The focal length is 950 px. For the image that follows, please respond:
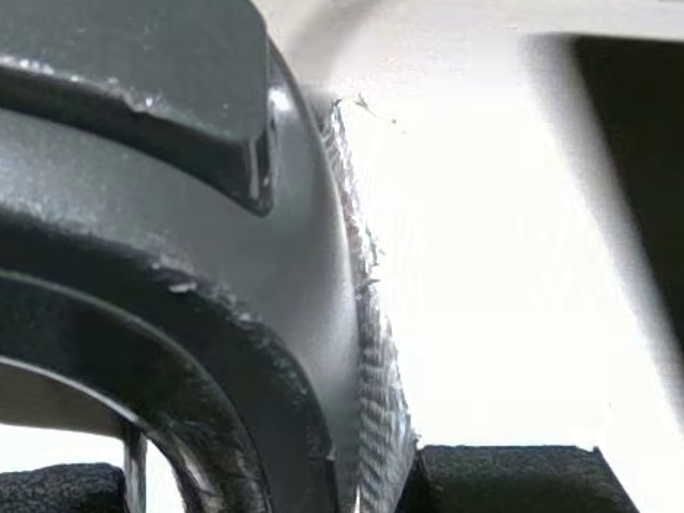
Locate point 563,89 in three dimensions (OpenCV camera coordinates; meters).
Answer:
(0.146, -0.115, 0.683)

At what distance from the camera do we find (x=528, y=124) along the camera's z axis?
65.4cm

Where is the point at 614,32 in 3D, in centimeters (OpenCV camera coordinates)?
(19.3, -16.4, 73.2)

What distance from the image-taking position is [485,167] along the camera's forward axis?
0.623 metres

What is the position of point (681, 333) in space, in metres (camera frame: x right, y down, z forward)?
(0.178, 0.040, 0.561)

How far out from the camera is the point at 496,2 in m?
0.732

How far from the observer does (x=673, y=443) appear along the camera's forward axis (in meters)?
0.514

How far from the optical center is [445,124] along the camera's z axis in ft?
2.098

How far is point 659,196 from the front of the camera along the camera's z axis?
2.059 ft

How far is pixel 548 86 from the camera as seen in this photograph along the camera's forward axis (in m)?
0.684

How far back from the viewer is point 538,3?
0.738 m

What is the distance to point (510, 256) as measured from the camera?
57.6 cm
